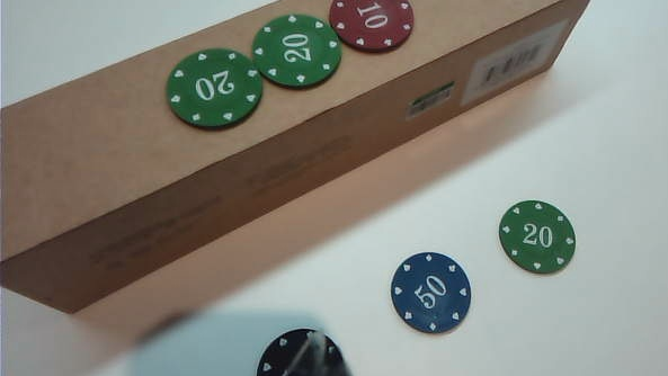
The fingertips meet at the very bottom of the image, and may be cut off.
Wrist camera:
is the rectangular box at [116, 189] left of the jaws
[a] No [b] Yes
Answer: [b] Yes
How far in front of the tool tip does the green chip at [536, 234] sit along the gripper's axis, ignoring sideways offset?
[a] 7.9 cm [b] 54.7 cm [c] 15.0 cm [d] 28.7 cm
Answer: [c] 15.0 cm
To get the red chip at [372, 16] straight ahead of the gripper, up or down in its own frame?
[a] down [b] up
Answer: [b] up
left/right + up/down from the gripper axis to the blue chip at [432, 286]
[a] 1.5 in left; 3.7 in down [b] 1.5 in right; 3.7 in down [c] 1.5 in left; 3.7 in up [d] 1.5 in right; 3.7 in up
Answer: [b] 1.5 in right; 3.7 in down
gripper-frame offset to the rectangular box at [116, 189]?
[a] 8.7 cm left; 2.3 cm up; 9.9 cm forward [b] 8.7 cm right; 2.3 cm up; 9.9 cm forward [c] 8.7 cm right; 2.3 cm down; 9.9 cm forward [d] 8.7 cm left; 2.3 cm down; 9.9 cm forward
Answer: [d] 8.7 cm left; 2.3 cm down; 9.9 cm forward
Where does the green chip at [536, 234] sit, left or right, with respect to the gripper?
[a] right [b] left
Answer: [a] right
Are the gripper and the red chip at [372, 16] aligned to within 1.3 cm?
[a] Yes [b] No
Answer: [b] No
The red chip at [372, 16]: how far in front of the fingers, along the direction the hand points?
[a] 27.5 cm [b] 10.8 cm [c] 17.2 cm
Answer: [c] 17.2 cm
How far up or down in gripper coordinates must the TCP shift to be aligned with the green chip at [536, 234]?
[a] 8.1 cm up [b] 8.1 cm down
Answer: [b] 8.1 cm down
